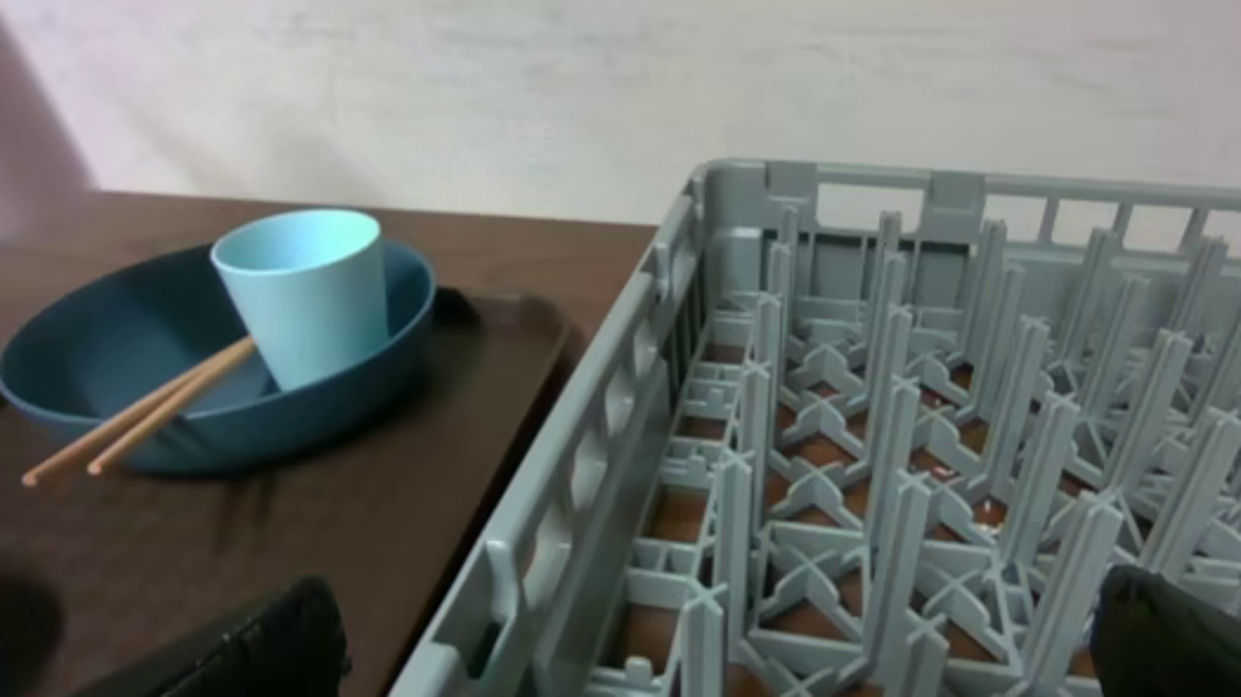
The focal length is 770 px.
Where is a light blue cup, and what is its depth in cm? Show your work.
Position in the image: (325, 282)
Edges: (243, 322), (380, 253)
Size in pixels = √((380 − 243)² + (322 − 253)²) = 153 px
Physical size ≈ 7.2 cm
Distance from the camera = focal length × physical size ÷ size in pixels = 770 × 7.2 ÷ 153 = 36.2 cm
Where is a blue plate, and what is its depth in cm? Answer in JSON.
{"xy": [147, 322], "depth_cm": 43.8}
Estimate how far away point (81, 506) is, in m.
0.340
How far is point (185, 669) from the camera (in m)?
0.069
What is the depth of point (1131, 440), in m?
0.326
